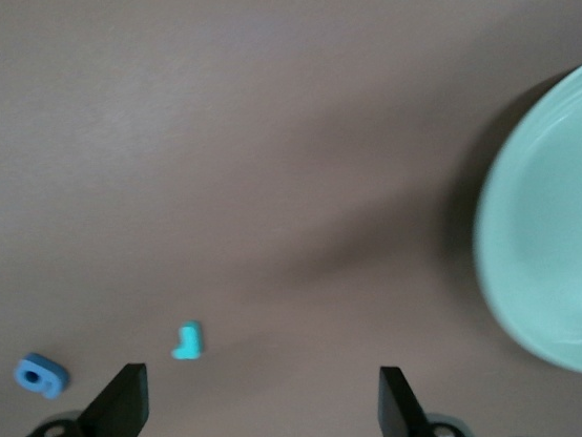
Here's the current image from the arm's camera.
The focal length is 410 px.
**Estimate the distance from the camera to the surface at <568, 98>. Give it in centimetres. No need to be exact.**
22

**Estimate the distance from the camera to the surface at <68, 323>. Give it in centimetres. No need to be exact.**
28

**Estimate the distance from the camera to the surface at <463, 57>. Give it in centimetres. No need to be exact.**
22

